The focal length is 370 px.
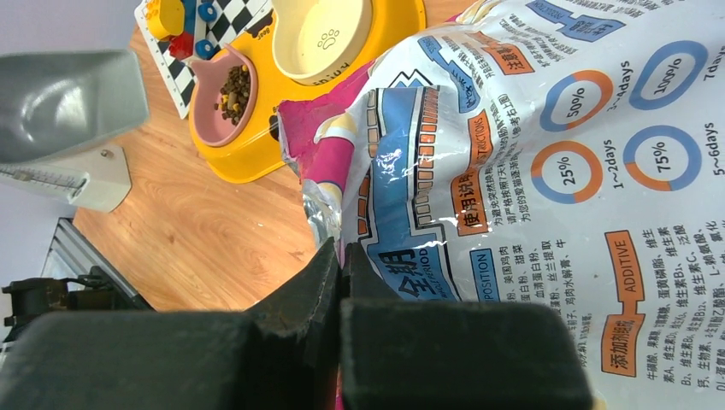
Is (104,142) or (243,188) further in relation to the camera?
(243,188)

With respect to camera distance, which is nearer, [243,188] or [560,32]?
[560,32]

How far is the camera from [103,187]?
0.640 meters

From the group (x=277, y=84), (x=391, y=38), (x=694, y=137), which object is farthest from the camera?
(x=277, y=84)

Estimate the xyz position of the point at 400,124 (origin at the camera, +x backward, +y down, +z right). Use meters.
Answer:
(-0.145, -0.031, 0.017)

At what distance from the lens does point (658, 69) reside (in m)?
0.129

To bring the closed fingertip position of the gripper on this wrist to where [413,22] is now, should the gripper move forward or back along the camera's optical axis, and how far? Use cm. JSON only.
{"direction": "forward", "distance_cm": 23.8}

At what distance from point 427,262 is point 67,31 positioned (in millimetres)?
877

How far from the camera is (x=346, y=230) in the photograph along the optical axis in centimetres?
14.1

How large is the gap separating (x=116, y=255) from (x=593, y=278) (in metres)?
0.750

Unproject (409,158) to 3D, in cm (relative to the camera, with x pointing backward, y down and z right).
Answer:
(-14.3, -1.7, 2.0)

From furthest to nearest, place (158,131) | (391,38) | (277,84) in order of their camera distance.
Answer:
(158,131) > (277,84) > (391,38)

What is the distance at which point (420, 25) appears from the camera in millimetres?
391

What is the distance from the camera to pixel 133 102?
0.266 meters

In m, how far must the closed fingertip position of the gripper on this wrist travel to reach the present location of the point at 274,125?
0.315

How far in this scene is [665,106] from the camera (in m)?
0.135

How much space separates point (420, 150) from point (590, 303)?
89 millimetres

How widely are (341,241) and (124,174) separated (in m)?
0.687

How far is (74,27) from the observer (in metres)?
0.704

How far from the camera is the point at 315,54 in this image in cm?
42.9

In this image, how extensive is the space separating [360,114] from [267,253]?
0.360 metres

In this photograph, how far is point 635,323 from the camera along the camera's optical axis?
0.138 meters

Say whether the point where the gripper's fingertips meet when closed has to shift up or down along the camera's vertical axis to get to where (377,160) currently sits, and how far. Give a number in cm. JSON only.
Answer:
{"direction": "up", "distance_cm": 3.5}

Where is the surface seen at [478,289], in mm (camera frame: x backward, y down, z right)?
(-150, 36, 49)

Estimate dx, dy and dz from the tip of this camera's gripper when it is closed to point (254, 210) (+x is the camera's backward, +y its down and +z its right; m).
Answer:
(-0.345, -0.008, -0.135)

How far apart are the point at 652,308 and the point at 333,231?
4.82 inches
